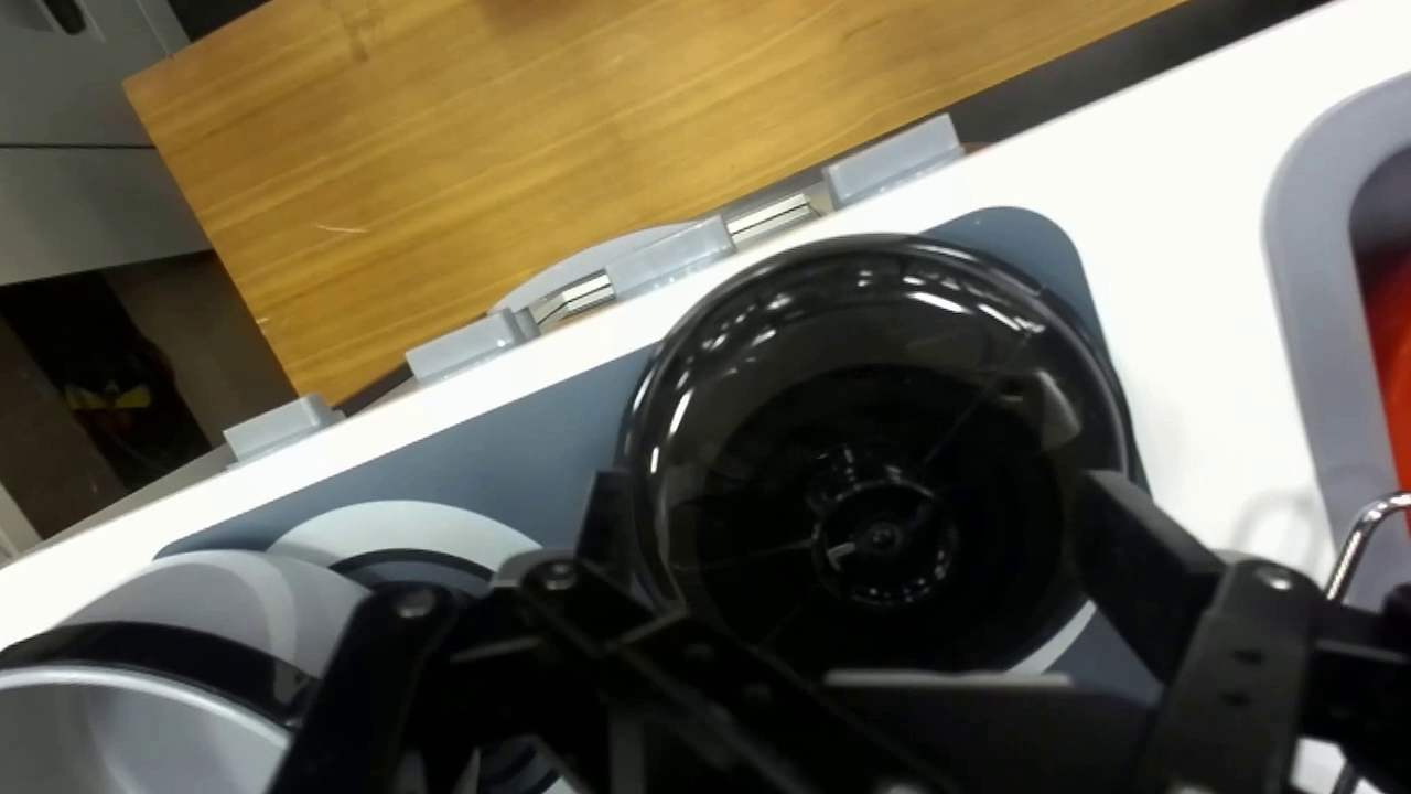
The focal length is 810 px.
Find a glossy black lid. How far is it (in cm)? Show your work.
Position in the image: (874, 415)
Endpoints: (621, 450), (1129, 455)
Span in the image = √((1129 − 621)² + (455 − 450)²) = 508 px
Physical span ≈ 11.5 cm
Depth = focal length × physical span / span in the image = 810 × 11.5 / 508 = 18.3 cm
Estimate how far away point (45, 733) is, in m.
0.217
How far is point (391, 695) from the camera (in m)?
0.091
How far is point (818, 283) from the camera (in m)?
0.172
